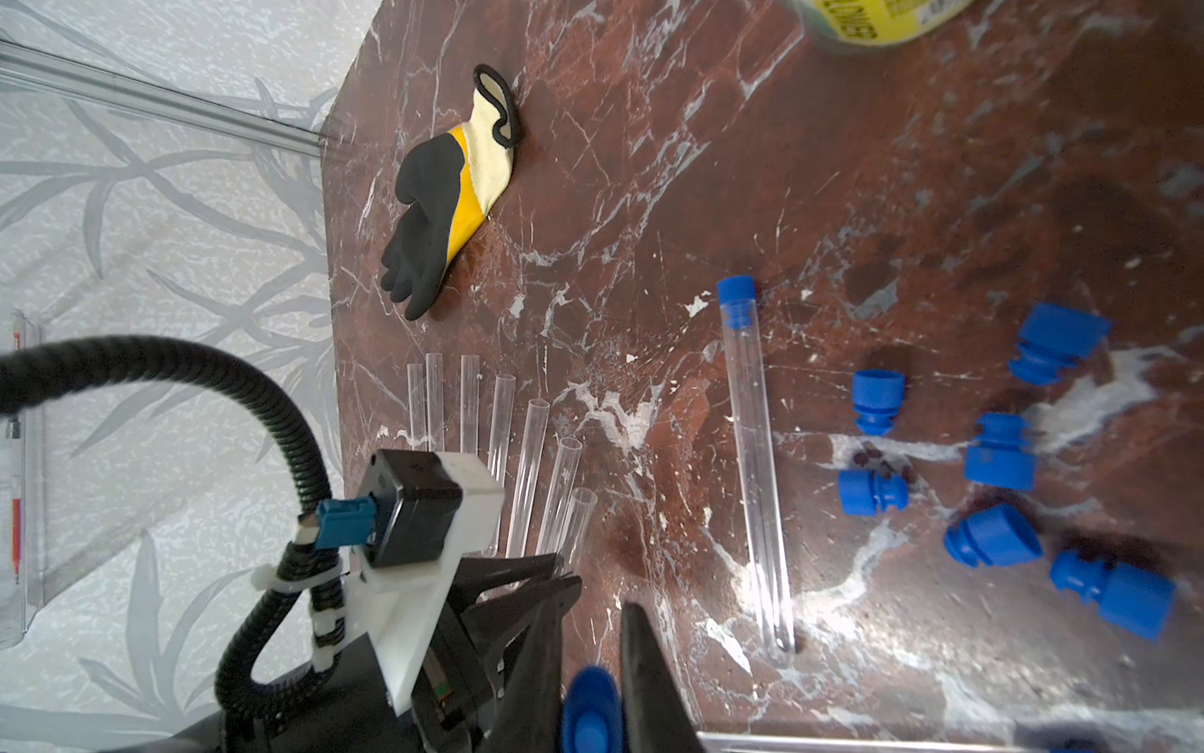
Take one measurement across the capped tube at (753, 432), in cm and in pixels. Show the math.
True size ≈ 16.4 cm
Edges: (735, 277), (780, 664)
Size in the image = √((780 − 735)² + (664 − 277)²) = 390 px
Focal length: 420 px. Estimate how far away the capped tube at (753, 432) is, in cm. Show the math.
Distance from the camera = focal length × true size ÷ size in the image = 420 × 16.4 ÷ 390 = 17.7 cm
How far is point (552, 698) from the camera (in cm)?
6.9
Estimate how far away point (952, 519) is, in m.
0.146
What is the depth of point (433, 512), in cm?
14.8
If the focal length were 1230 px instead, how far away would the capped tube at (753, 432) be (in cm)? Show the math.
Distance from the camera = focal length × true size ÷ size in the image = 1230 × 16.4 ÷ 390 = 51.7 cm
